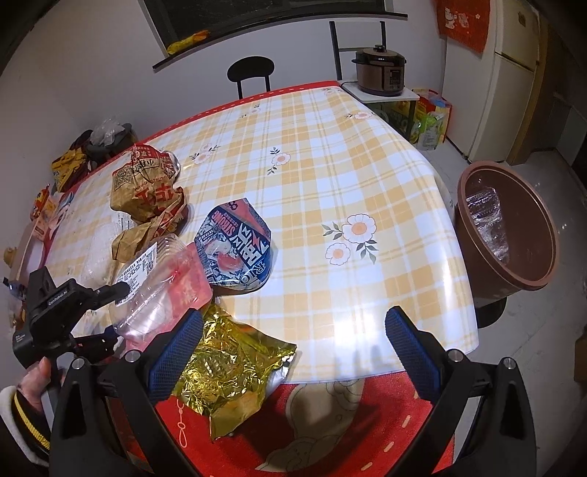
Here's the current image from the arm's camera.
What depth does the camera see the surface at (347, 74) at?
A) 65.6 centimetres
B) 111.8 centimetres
B)
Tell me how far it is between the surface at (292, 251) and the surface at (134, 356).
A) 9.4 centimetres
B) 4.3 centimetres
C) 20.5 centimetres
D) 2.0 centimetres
C)
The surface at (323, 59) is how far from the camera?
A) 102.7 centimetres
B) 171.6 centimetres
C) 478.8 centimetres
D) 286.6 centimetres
A)
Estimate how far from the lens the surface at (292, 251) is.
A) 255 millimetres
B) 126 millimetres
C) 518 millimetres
A)
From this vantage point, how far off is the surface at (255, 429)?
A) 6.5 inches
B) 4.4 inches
A)
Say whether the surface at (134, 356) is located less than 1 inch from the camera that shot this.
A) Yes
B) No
B)
